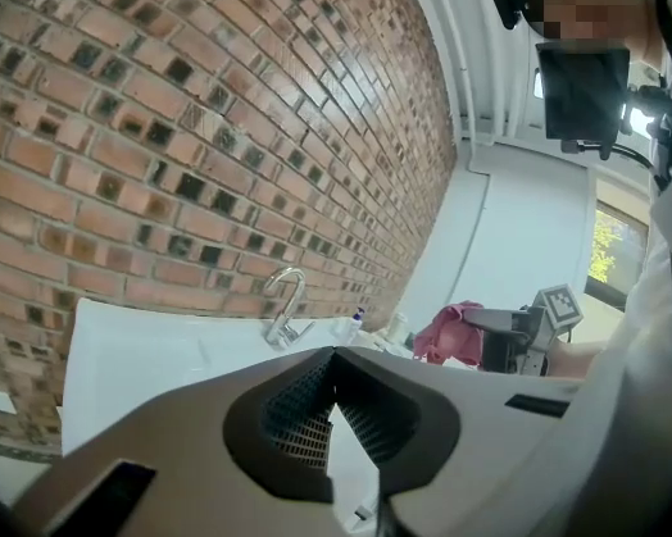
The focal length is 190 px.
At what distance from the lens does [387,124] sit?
0.643 m

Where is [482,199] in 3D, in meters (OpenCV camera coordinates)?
(1.377, -0.618, 1.473)

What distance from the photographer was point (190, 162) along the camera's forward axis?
28.6 centimetres

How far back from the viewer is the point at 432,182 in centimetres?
126.5

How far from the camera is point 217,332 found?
45.4 centimetres

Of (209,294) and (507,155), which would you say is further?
(507,155)

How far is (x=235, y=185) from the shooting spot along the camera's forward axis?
1.227 ft

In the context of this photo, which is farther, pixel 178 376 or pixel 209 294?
pixel 209 294

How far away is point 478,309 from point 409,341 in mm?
1115

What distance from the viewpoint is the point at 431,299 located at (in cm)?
159.0

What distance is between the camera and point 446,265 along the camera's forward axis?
157.0 centimetres

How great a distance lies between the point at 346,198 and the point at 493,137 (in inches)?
71.64

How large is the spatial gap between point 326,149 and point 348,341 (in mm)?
740

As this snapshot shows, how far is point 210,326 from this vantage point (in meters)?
0.451

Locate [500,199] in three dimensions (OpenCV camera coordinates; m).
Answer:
(1.524, -0.603, 1.386)

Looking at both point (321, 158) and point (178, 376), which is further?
point (321, 158)

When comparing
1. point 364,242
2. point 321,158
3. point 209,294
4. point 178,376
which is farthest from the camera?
point 364,242

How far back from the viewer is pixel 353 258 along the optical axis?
0.853 metres

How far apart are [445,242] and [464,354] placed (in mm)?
1599

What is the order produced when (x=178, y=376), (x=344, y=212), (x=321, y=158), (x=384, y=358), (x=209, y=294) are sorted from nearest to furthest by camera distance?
(x=384, y=358) → (x=178, y=376) → (x=209, y=294) → (x=321, y=158) → (x=344, y=212)

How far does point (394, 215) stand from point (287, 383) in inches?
40.31

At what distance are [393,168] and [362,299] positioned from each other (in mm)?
713

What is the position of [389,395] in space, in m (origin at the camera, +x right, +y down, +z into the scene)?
(0.020, 0.050, 0.068)
